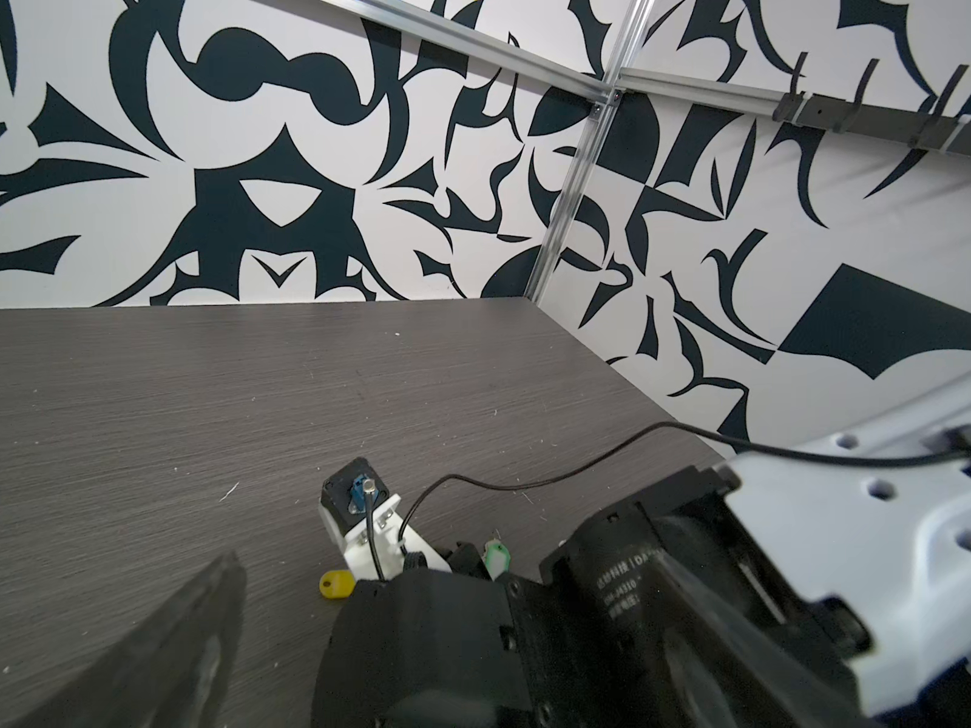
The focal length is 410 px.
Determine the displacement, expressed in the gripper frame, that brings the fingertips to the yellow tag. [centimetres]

8.2 to the left, then 22.7 down, then 15.8 forward

